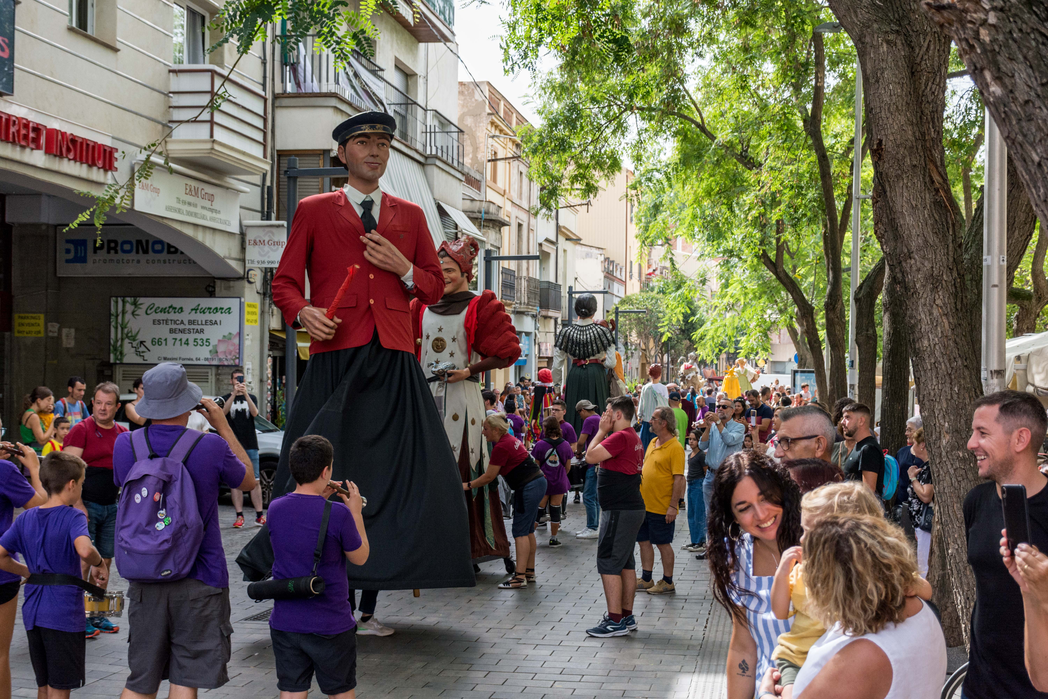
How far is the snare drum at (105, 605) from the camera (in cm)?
496.1
